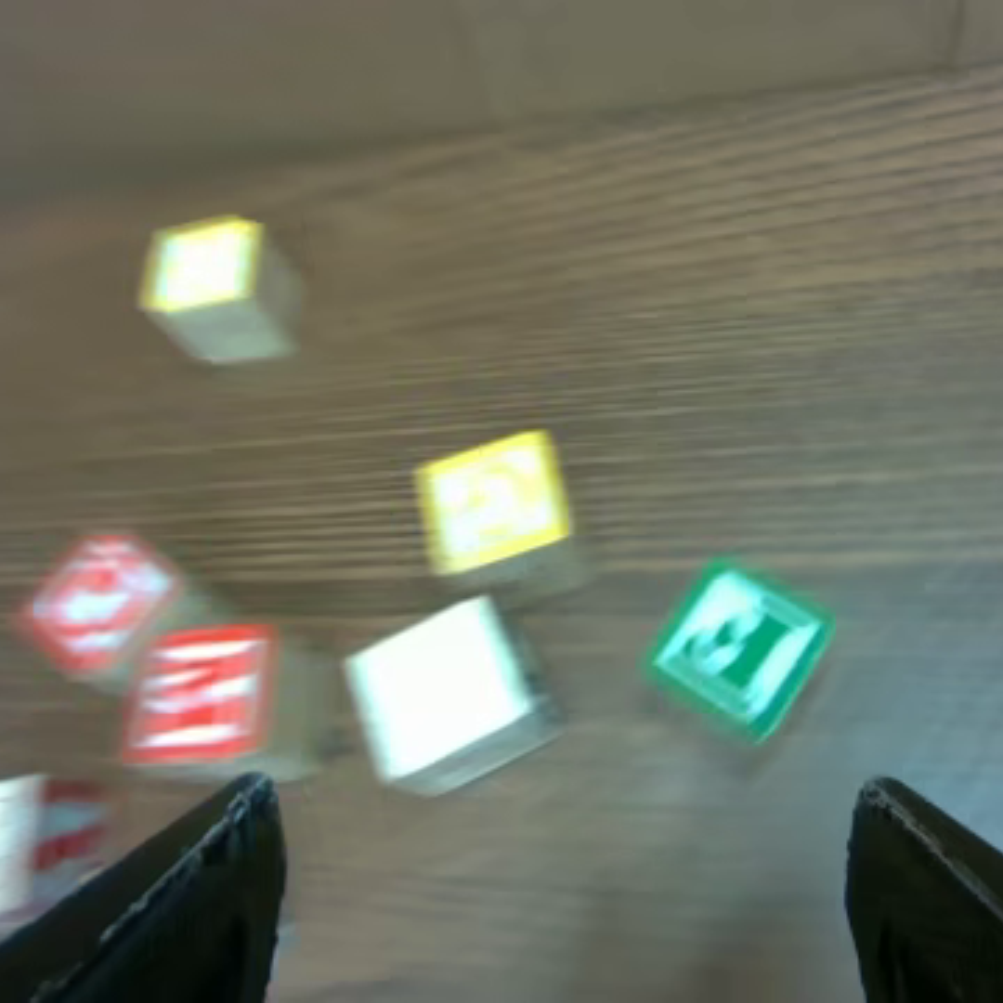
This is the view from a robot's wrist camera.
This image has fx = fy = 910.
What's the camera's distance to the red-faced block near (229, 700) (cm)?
20.6 cm
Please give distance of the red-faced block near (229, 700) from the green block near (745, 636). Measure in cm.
11.6 cm
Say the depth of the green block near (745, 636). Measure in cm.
18.5 cm
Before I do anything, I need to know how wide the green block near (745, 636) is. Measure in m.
0.029 m
